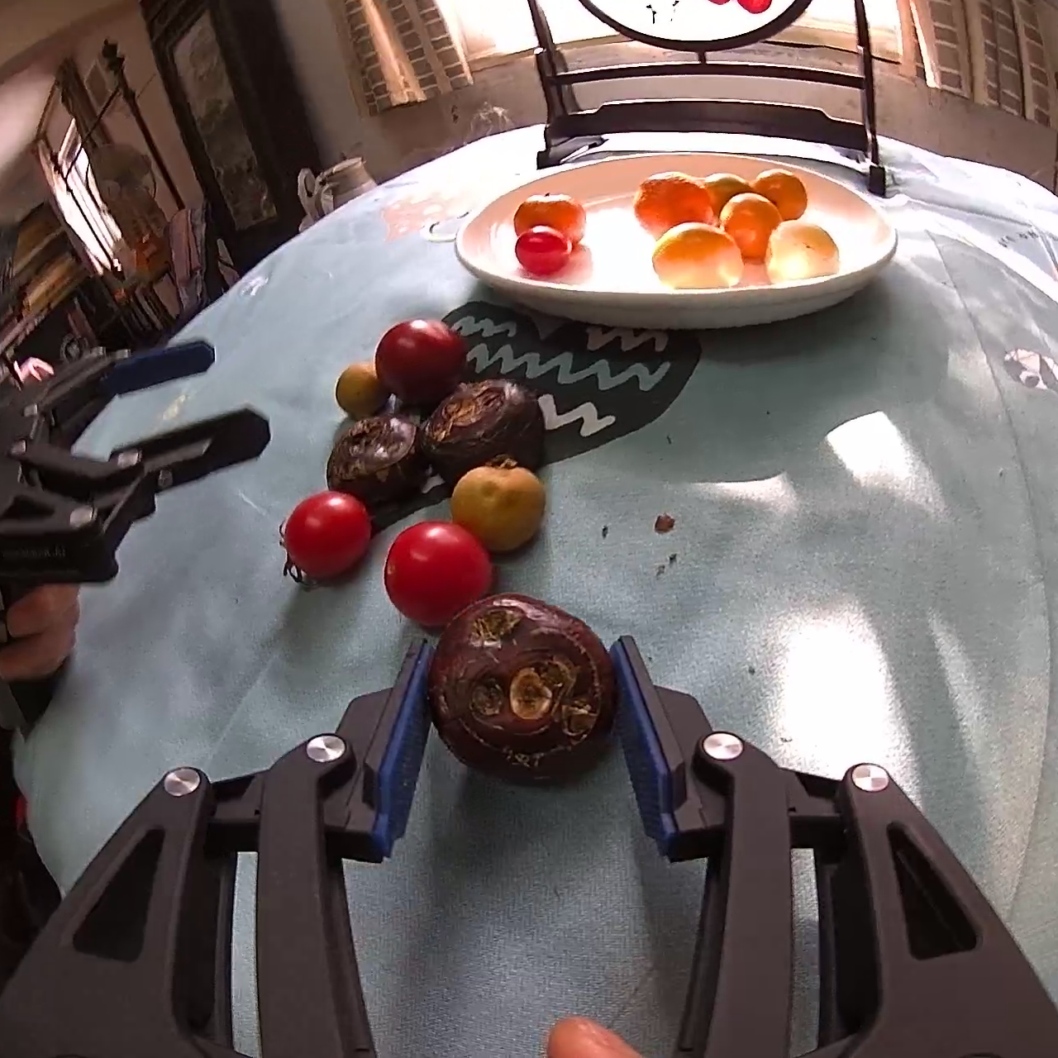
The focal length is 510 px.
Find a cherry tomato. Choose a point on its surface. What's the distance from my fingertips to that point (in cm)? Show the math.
Where the fingertips would meet: pixel (531, 663), depth: about 12.9 cm
Cherry tomato: pixel (328, 530), depth: about 15.9 cm
Forward = object depth - fingertip depth = 15.9 - 12.9 = 3.0 cm
Right of the fingertips: about -6.7 cm
Down from the fingertips: about -3.4 cm
Total distance = sqrt(forward^2 + right^2 + down^2) = sqrt(3.0^2 + (-6.7)^2 + (-3.4)^2) = 8.1 cm
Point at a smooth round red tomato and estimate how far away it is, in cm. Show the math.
Position in the image: (439, 567)
Edge pixels: (392, 600), (476, 539)
Size in pixels = sqrt((476 - 392)^2 + (600 - 539)^2) = 104 px
Real size: about 2.9 cm
Distance from the camera = focal length * real size / size in pixels = 510 * 2.9 / 104 = 14.2 cm
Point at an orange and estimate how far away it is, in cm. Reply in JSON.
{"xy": [673, 197], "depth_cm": 22.2}
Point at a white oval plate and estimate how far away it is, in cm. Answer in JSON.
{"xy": [622, 302], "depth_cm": 17.8}
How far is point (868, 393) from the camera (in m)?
0.16
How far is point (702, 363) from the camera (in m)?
0.19
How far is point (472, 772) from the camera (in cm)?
11.9
